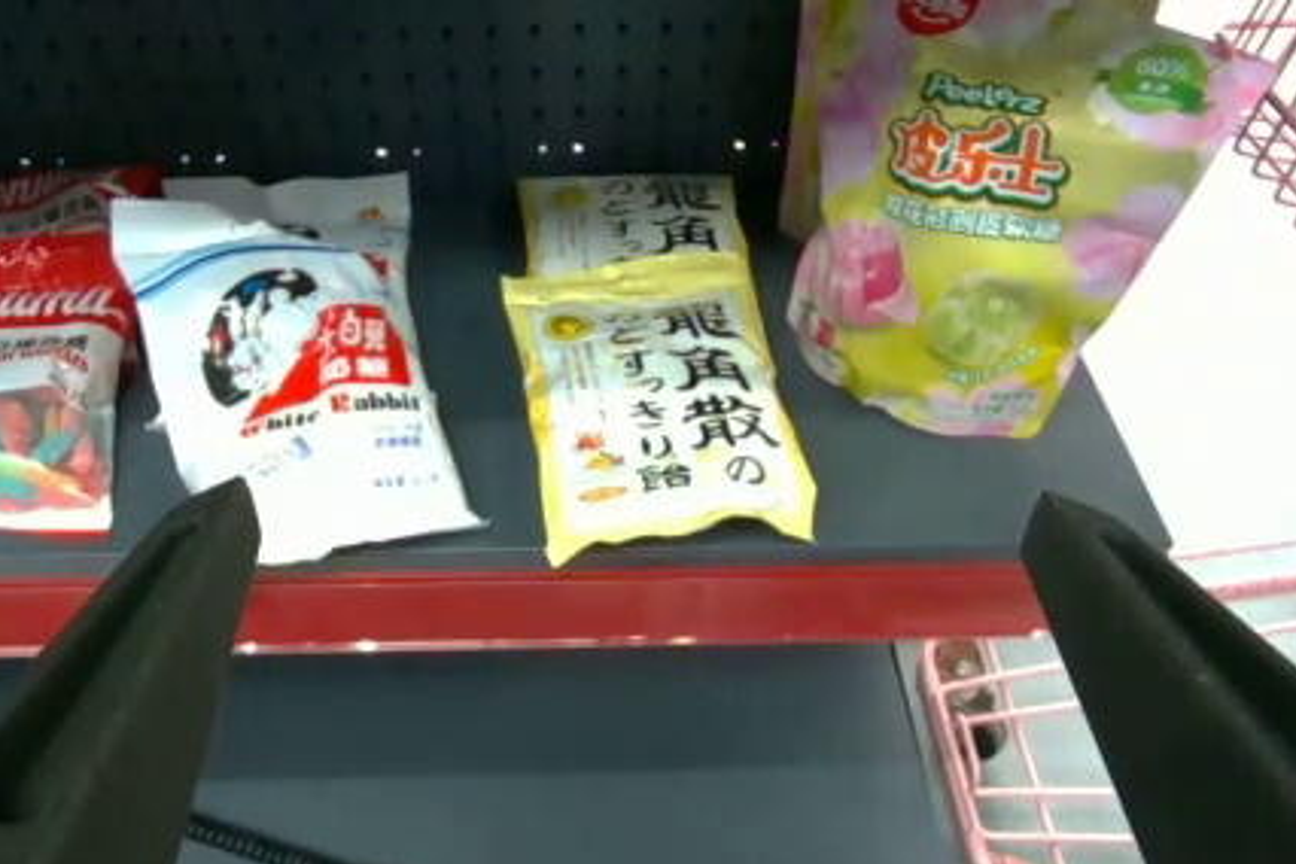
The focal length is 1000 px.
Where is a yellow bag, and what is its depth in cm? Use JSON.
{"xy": [667, 442], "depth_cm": 46.8}
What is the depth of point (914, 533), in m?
0.469
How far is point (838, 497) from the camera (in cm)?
48.0
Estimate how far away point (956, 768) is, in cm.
77.6
